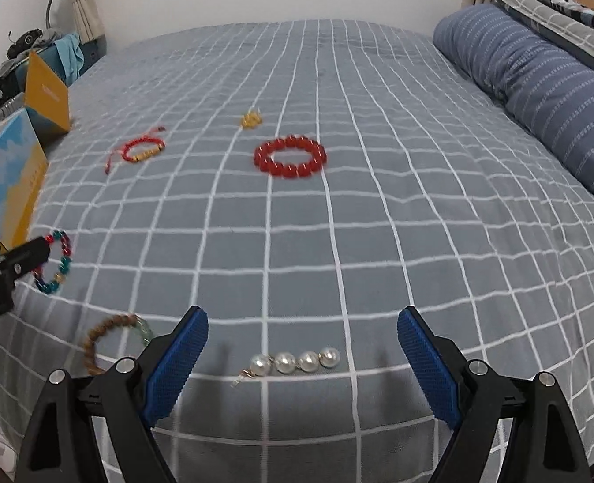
What's the camera's distance to the surface at (91, 164) (mm)? No need to be exact. Number only. Answer: 280
Farther one, the surface at (160, 155) or the surface at (82, 243)? Answer: surface at (160, 155)
Which is nearer in depth, the surface at (90, 252) or the surface at (201, 129)? Answer: surface at (90, 252)
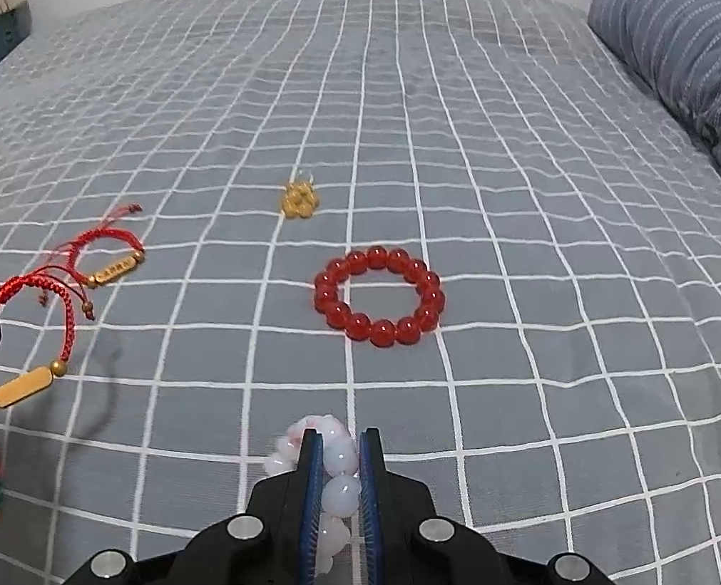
What's the camera's distance to the surface at (345, 132) (mm)? No need to be exact. Number only. Answer: 412
Farther one, the surface at (210, 177) or the surface at (646, 575)? Answer: surface at (210, 177)
Which is nearer in depth, the surface at (195, 289) or the surface at (657, 177)? Answer: surface at (195, 289)
